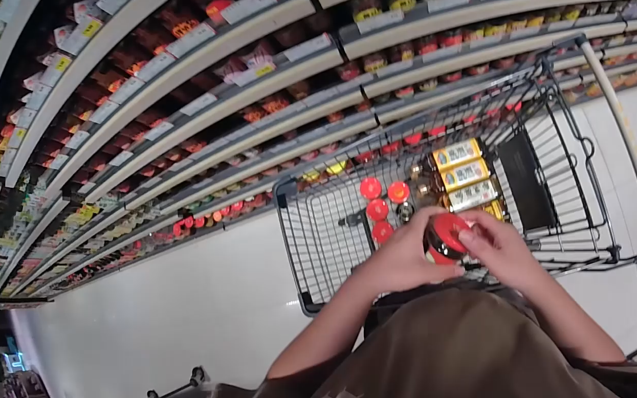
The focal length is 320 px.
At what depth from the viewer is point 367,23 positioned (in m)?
0.55

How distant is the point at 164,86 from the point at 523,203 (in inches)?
36.05

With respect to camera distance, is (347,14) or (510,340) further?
(347,14)

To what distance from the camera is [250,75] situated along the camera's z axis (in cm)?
63.7

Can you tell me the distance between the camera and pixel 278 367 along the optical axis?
16.01 inches

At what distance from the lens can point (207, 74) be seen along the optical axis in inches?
24.23

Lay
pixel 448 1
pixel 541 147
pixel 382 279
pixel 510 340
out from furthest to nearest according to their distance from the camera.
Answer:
pixel 541 147 → pixel 448 1 → pixel 382 279 → pixel 510 340

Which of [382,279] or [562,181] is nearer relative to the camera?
[382,279]

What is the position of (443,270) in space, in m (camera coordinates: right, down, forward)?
(0.162, 0.097, 0.386)

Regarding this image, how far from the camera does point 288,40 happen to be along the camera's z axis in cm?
58.5

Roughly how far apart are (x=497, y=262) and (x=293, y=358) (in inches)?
11.80

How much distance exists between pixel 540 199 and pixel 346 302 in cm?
57.3

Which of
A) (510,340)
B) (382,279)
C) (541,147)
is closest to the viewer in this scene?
(510,340)

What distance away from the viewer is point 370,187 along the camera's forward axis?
93.3 centimetres

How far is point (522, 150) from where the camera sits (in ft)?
2.18

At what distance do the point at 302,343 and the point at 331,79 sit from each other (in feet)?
2.02

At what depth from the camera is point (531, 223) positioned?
2.306 feet

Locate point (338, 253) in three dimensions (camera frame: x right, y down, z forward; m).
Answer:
(0.063, 0.180, 1.033)

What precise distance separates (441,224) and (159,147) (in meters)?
0.75

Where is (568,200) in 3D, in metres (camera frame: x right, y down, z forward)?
(0.536, 0.009, 0.527)

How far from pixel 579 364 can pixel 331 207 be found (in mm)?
866

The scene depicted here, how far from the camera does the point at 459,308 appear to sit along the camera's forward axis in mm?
369

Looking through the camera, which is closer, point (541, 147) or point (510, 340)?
point (510, 340)
